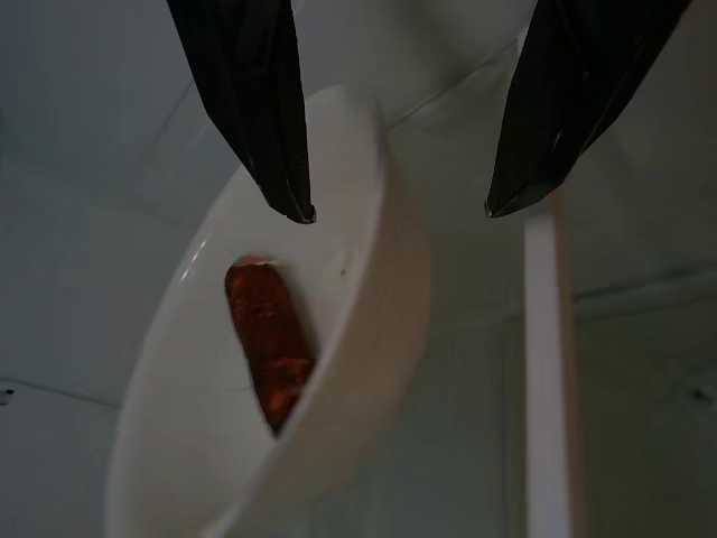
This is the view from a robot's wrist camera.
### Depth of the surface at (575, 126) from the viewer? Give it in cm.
roughly 7.2 centimeters

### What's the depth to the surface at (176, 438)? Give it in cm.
roughly 20.6 centimeters

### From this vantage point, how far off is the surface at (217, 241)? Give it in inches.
roughly 9.5 inches

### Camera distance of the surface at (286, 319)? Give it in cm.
roughly 16.7 centimeters

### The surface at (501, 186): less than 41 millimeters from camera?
no

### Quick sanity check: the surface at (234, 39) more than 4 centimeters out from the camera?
yes

